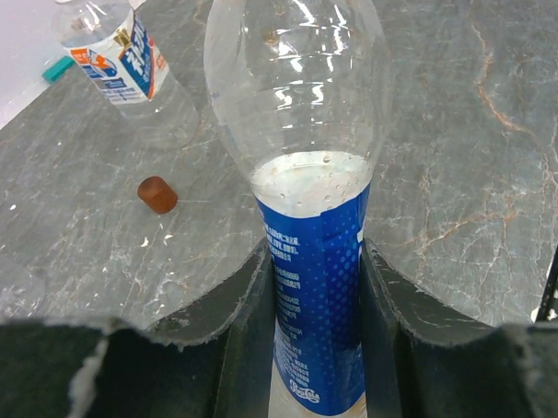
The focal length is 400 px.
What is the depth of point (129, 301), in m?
0.368
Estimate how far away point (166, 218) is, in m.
0.412
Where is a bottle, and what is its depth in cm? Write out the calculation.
Location: (105, 40)
Edge pixels: (88, 76), (150, 36)
Size in the image = √((150 − 88)² + (76 − 36)²) = 74 px
Actual size ≈ 6.9 cm
Distance from the camera = focal length × actual size / size in the image = 400 × 6.9 / 74 = 37.3 cm
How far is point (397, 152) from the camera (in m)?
0.401
